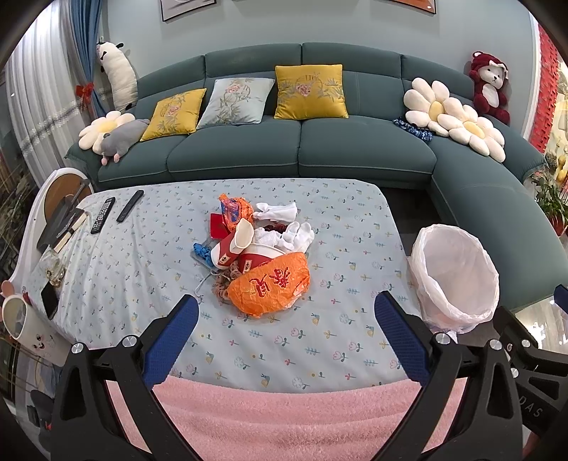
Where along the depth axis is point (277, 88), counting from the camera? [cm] 119.6 cm
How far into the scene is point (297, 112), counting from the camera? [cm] 115.2 cm
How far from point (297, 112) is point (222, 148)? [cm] 50.2 cm
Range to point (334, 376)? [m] 0.276 m
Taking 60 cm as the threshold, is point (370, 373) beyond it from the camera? No
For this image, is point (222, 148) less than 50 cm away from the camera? No
